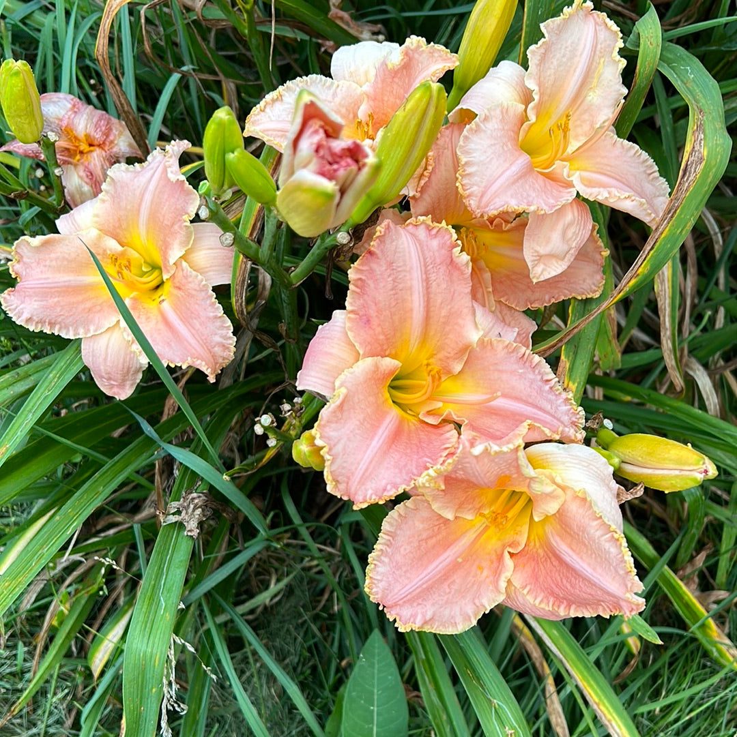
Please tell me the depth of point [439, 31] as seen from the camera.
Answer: ~60.2 centimetres.
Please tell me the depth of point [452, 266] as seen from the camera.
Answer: ~41.4 centimetres.
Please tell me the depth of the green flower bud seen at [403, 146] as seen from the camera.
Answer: ~39.4 centimetres.
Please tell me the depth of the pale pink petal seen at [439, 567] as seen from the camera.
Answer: ~43.1 centimetres.
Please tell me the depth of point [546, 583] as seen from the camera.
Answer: ~42.9 centimetres.
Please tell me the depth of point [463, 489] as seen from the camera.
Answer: ~42.1 centimetres.
